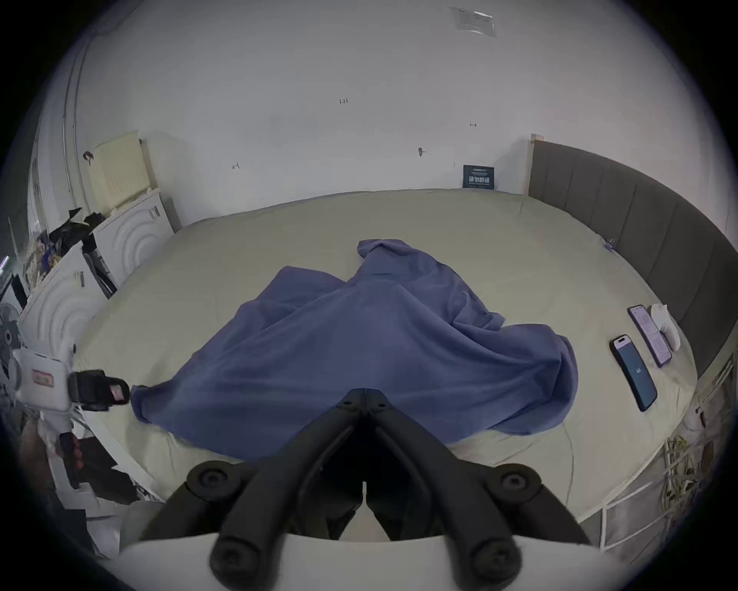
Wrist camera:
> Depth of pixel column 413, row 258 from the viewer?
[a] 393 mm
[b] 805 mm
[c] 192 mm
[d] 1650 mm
a
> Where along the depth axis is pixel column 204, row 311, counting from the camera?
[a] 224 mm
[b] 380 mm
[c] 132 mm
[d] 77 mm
b
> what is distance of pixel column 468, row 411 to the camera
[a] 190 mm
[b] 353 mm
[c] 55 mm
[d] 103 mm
a
